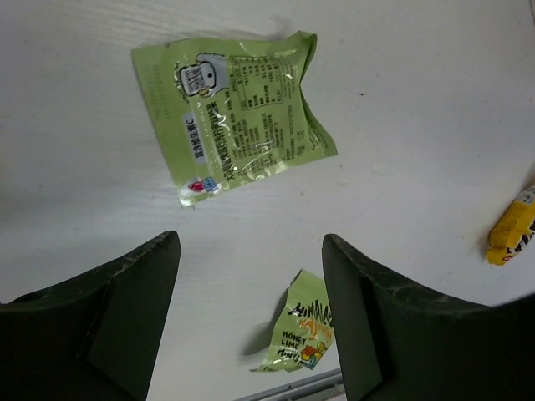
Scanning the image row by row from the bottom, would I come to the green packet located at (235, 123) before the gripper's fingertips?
no
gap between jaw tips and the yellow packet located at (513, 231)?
14.9 inches
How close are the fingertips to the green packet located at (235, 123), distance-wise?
3.0 inches
